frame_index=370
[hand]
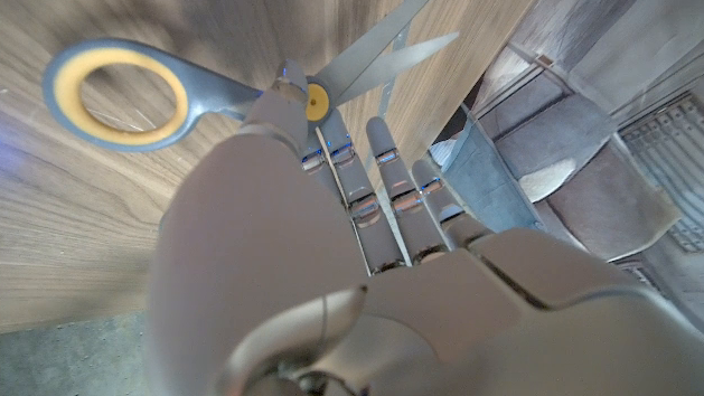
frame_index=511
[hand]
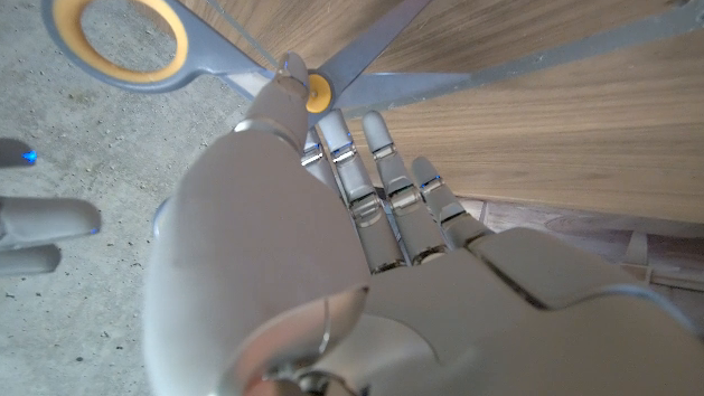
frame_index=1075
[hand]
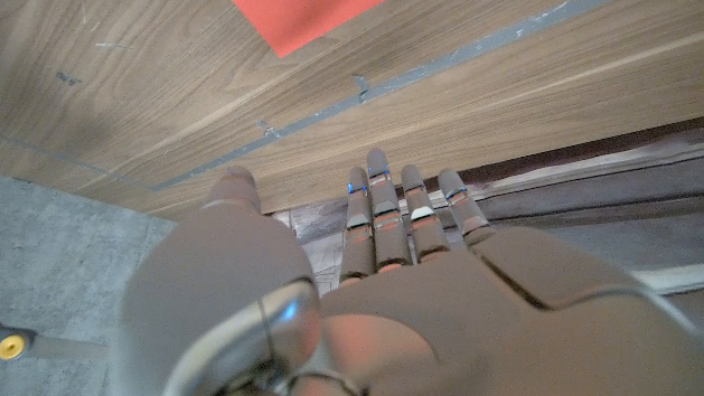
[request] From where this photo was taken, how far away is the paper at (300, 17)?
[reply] 24.3 centimetres.
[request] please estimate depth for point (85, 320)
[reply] 60.7 centimetres.
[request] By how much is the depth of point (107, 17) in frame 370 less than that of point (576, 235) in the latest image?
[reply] 26.1 centimetres.
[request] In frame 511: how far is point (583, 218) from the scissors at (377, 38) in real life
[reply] 43.5 centimetres.
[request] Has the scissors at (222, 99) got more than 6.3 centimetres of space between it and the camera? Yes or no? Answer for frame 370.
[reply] Yes.
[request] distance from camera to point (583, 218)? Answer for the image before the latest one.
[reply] 38.4 centimetres.
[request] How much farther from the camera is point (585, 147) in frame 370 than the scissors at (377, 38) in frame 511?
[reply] 30.5 centimetres.
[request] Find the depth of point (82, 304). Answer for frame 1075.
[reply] 60.5 centimetres.
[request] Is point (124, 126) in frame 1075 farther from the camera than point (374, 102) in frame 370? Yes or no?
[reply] Yes.
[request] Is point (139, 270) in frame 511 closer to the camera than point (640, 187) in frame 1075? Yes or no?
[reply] No.
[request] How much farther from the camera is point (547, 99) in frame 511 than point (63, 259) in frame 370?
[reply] 4.6 centimetres.
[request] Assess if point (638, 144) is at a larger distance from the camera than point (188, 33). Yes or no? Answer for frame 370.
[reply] Yes.
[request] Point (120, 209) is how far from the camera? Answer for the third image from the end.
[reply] 19.9 centimetres.
